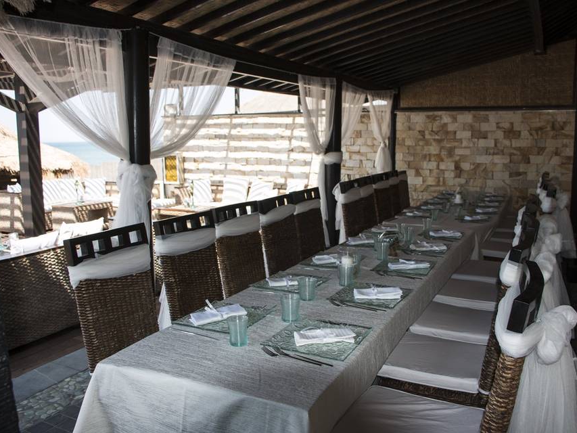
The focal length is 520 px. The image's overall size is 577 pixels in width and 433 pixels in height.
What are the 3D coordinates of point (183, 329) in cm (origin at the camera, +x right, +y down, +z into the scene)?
(-40, 43, 198)

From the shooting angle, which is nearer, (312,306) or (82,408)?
(82,408)

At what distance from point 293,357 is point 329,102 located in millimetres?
5179

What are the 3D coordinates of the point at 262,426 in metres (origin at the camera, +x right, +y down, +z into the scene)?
(-0.07, 0.59, 1.46)

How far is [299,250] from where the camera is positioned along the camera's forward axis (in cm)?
384

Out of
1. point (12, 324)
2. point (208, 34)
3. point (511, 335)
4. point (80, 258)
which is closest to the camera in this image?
point (511, 335)

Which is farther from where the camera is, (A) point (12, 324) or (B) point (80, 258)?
(A) point (12, 324)

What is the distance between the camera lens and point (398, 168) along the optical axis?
8925 millimetres

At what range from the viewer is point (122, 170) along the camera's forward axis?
149 inches

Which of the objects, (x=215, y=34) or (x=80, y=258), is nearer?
(x=80, y=258)

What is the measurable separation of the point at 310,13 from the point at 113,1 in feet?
5.49

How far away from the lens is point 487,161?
26.9 ft

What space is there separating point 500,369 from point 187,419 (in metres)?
0.91

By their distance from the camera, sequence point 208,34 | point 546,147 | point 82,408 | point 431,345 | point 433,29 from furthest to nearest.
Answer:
point 546,147 → point 433,29 → point 208,34 → point 431,345 → point 82,408

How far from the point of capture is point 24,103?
6.65 meters

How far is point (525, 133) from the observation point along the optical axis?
25.9 feet

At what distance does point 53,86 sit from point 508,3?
4224 millimetres

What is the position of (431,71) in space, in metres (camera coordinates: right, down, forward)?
(2.21, -2.24, 8.10)

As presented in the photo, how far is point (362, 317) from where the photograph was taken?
2092 mm

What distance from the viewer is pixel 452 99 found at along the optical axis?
8391mm

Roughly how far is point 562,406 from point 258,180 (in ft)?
27.2

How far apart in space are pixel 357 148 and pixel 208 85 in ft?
17.3

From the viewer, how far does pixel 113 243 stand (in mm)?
2606
